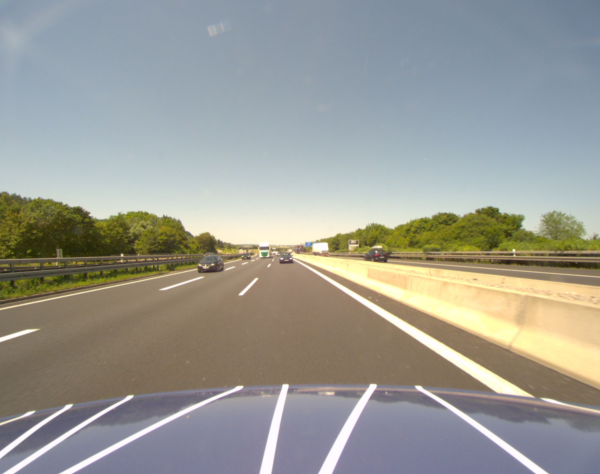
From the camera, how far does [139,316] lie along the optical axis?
6.75 metres

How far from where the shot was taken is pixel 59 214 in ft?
120

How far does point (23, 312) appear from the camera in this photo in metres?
7.70

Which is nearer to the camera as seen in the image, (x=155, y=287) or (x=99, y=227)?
(x=155, y=287)

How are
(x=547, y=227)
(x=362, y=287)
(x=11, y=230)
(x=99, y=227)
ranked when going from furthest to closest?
1. (x=547, y=227)
2. (x=99, y=227)
3. (x=11, y=230)
4. (x=362, y=287)

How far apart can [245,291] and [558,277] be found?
15.6 m

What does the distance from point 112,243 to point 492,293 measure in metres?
61.2

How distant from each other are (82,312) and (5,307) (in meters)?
4.35

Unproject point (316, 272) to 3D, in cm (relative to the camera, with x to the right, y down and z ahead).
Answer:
(116, 268, 1923)

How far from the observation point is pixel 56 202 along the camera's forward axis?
38.2 m

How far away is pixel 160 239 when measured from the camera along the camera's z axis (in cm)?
6728

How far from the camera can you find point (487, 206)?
7069 centimetres

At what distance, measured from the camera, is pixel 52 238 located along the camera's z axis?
120ft

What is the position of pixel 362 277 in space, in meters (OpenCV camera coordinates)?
(2.65, 1.80, 11.37)

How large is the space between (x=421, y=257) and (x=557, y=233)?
45.9 m

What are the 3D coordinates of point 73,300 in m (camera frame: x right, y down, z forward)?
(-9.18, 2.57, 9.77)

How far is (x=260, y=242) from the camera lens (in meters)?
66.9

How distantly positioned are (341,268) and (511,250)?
1696 centimetres

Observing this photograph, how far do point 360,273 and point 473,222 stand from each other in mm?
67093

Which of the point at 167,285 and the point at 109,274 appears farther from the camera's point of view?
the point at 109,274

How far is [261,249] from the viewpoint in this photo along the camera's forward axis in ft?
211

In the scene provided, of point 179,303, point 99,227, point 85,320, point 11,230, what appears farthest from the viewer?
point 99,227

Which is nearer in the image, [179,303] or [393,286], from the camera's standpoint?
[393,286]
